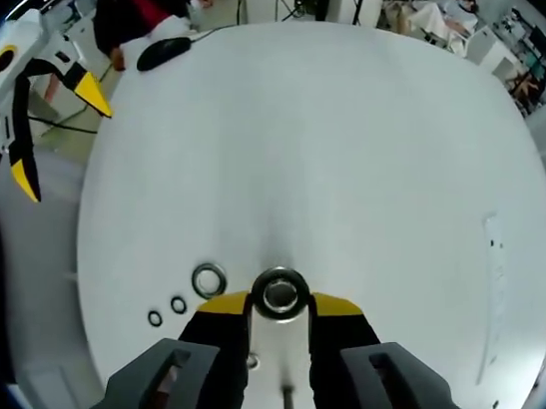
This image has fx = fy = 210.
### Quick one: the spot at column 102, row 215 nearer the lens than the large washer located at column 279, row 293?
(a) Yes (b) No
(b) No

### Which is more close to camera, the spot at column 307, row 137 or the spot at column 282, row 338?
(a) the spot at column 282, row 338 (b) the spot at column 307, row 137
(a) the spot at column 282, row 338

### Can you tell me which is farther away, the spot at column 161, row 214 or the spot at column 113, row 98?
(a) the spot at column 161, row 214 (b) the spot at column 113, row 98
(b) the spot at column 113, row 98

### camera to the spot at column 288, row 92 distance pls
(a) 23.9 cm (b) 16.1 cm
(a) 23.9 cm

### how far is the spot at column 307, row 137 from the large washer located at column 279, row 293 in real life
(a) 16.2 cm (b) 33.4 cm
(a) 16.2 cm

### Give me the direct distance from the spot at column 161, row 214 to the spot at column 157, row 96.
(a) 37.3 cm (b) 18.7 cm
(b) 18.7 cm

